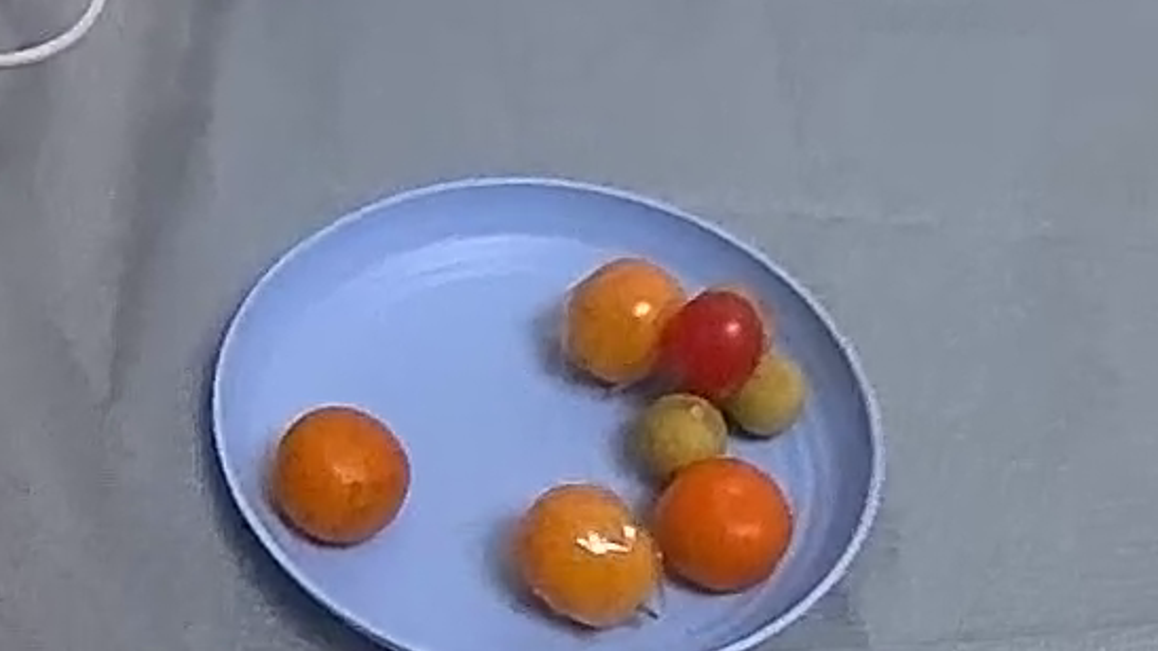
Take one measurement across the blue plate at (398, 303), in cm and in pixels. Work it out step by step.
Physical size ≈ 19.8 cm
Opposite edges: (209, 395), (884, 479)
Size in the image = √((884 − 209)² + (479 − 395)²) = 680 px
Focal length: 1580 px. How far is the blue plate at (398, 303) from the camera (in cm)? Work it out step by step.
Depth = focal length × physical size / size in the image = 1580 × 19.8 / 680 = 46.0 cm
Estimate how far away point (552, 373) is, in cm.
49.1
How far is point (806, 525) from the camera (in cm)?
46.6
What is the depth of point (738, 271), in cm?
51.6
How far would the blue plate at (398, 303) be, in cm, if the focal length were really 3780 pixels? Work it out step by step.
Depth = focal length × physical size / size in the image = 3780 × 19.8 / 680 = 110.1 cm
